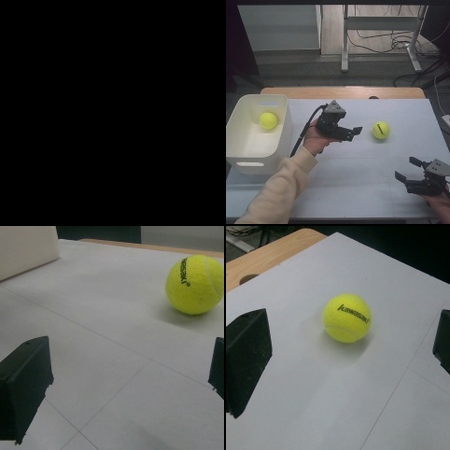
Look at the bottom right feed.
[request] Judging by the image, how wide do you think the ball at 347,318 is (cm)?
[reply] ~6.4 cm
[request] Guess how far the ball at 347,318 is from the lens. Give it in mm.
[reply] ~250 mm
